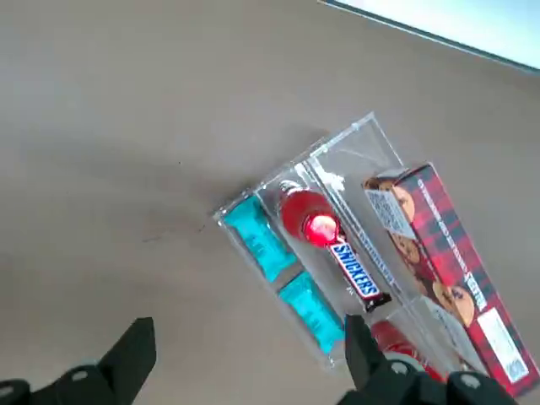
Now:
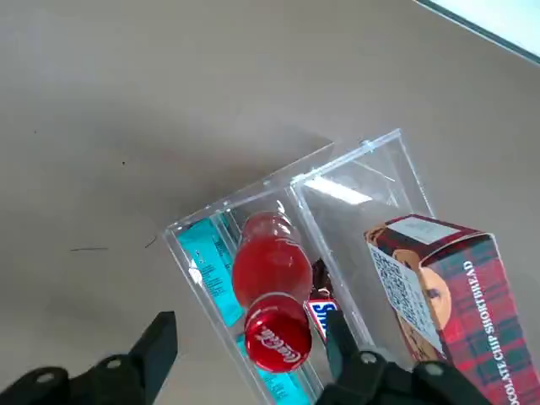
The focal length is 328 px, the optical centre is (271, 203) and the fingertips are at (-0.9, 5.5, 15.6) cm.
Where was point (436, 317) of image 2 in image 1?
[407, 215]
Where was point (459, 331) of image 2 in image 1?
[421, 220]
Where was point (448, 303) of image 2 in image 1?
[412, 205]
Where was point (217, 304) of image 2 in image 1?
[261, 263]
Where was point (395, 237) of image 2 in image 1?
[379, 179]
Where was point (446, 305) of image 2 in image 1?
[411, 207]
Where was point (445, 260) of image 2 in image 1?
[407, 181]
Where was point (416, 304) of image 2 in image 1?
[397, 214]
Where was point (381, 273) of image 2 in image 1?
[376, 207]
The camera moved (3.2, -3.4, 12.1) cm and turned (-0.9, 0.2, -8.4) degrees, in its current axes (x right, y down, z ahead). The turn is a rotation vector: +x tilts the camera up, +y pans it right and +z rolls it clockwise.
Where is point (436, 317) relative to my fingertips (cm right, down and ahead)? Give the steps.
Match in image 1: (407, 215)
Lens distortion: small
Corrected for the turn = (407, 215) rotated by (0.9, -0.2, 8.4) degrees = (403, 229)
Parallax in y = 229 - 317 = -88 px
Pixels from centre = 229 - 203 = 26 px
Depth = (focal length * move down - pixels from centre * move ahead) / parallax = (328 * (-3.4) - 26 * 12.1) / (-88) = (-1115.2 - 314.6) / (-88) = -1429.8 / (-88) = 16.2 cm
Right of the camera: about 8.3 cm
Down from the camera: about 5.7 cm
From the fingertips = (right, down, depth) - fingertips = (8.3, 5.7, 16.2) - (-0.9, 5.5, 15.6) = (9.2, 0.2, 0.6) cm
Would closing now pinch that exact spot? no
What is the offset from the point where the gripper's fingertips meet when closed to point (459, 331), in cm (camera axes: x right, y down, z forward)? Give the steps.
Match in image 1: (421, 220)
Lens distortion: small
Corrected for the turn = (421, 220) rotated by (0.9, -0.2, 8.4) degrees = (416, 236)
Parallax in y = 236 - 331 = -95 px
Pixels from centre = 236 - 203 = 33 px
Depth = (focal length * move down - pixels from centre * move ahead) / parallax = (328 * (-3.4) - 33 * 12.1) / (-95) = (-1115.2 - 399.3) / (-95) = -1514.5 / (-95) = 15.9 cm
Right of the camera = (x - centre x) * depth / focal length = (459 - 271) * 15.9 / 328 = 9.1 cm
Down from the camera = (y - centre y) * depth / focal length = (331 - 203) * 15.9 / 328 = 6.2 cm
From the fingertips = (right, down, depth) - fingertips = (9.1, 6.2, 15.9) - (-0.9, 5.5, 15.6) = (10.0, 0.7, 0.3) cm
Would closing now pinch that exact spot? no
